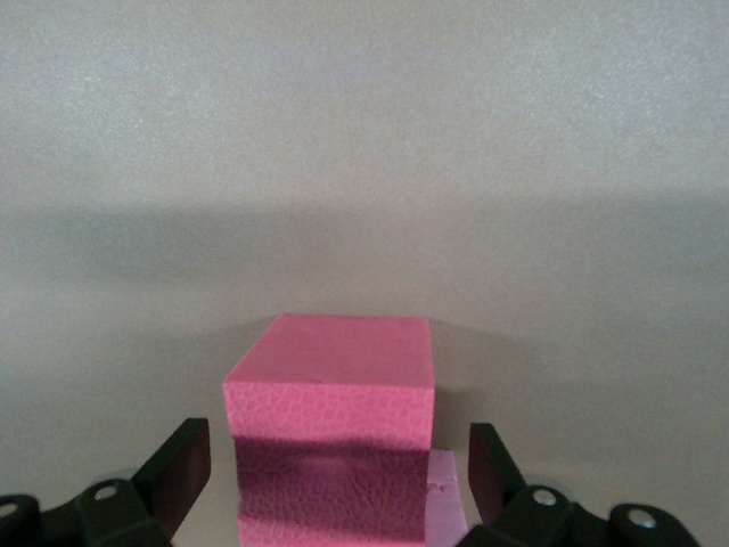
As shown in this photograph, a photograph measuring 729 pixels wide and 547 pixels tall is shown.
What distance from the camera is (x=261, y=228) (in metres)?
0.172

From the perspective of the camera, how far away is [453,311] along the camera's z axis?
17.5cm

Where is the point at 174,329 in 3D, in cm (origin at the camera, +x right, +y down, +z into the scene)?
(-8.2, 2.2, 18.7)

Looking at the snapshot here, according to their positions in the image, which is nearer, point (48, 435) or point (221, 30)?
point (221, 30)

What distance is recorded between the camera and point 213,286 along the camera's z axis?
0.592 ft

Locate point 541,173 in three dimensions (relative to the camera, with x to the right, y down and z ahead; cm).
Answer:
(6.3, -3.8, 15.9)

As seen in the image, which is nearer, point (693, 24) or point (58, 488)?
point (693, 24)

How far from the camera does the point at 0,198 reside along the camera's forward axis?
178 mm

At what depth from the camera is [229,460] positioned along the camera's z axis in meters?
0.202

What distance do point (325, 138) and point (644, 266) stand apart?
0.128 m

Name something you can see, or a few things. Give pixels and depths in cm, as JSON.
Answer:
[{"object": "pink block", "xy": [334, 427], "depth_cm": 12.5}]

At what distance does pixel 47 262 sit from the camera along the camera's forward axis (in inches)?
7.23

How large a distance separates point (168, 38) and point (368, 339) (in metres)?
0.130

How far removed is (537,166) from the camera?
0.159 meters

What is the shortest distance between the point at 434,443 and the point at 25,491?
0.663 ft

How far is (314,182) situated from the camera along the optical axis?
0.166 metres

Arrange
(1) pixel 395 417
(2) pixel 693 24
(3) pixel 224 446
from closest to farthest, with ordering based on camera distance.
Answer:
1. (1) pixel 395 417
2. (2) pixel 693 24
3. (3) pixel 224 446

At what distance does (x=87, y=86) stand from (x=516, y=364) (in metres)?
0.197
